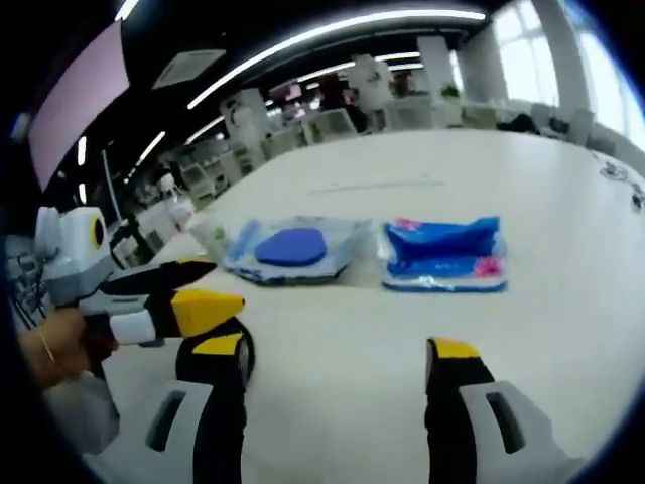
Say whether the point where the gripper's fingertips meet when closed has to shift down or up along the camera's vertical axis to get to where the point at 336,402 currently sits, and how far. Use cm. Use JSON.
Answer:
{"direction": "down", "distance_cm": 6.3}

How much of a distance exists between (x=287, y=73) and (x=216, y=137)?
2.555m

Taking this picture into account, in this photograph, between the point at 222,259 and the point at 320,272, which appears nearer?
the point at 320,272

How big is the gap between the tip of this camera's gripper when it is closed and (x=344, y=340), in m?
0.052

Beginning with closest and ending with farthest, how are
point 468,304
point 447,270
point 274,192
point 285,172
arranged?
point 468,304, point 447,270, point 274,192, point 285,172

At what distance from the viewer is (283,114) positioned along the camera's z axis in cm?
300.8

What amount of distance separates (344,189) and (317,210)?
8.7 cm

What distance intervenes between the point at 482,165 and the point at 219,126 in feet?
20.164

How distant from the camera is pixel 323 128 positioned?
7.506 ft

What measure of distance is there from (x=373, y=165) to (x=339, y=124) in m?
1.850

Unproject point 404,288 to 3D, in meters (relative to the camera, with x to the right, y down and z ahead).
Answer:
(0.070, 0.042, 0.195)

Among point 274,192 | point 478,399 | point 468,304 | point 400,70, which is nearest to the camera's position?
point 478,399

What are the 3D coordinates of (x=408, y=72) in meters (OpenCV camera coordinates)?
(1.868, -4.240, 3.680)

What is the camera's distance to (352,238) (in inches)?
9.85

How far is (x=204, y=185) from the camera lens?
8.692 ft

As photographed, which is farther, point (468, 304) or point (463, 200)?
point (463, 200)

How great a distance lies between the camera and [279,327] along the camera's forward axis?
0.660 feet

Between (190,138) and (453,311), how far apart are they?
641.8cm

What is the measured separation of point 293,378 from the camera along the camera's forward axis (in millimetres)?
152

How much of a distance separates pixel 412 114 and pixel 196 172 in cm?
290.0

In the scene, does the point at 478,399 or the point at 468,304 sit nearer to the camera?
the point at 478,399

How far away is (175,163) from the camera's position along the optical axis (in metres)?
4.324

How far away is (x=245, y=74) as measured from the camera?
11.964 feet

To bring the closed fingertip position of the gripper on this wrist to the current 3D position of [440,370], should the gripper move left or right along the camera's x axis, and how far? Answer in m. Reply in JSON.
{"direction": "right", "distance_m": 0.035}

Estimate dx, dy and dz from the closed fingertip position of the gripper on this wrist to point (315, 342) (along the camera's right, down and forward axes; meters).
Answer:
(-0.026, 0.032, 0.050)

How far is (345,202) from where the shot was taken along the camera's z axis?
0.383 metres

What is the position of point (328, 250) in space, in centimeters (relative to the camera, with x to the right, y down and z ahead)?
(-0.5, 0.6, 26.8)
